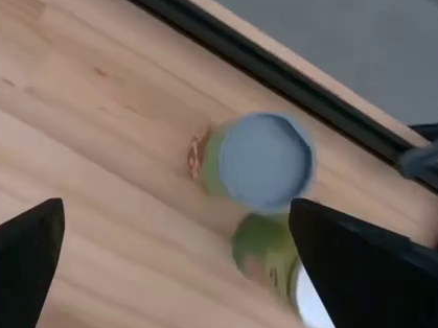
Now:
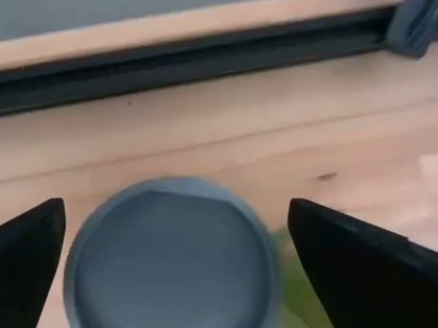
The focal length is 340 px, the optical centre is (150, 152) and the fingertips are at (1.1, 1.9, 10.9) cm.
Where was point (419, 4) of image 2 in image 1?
[423, 155]
